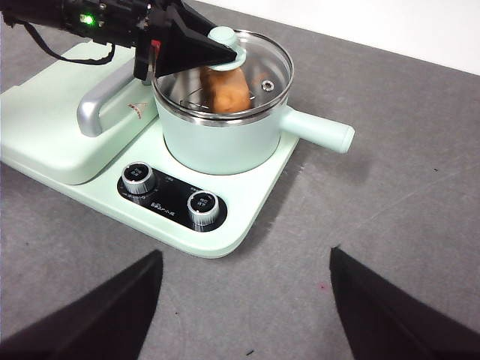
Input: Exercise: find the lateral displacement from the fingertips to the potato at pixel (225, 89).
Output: Left 23 millimetres
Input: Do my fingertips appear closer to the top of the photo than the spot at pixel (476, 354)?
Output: Yes
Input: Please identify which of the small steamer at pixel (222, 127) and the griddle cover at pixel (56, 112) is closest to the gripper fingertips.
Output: The small steamer
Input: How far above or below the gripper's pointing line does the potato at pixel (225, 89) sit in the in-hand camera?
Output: Up 29 millimetres
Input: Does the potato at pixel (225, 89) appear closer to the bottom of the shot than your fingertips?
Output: No
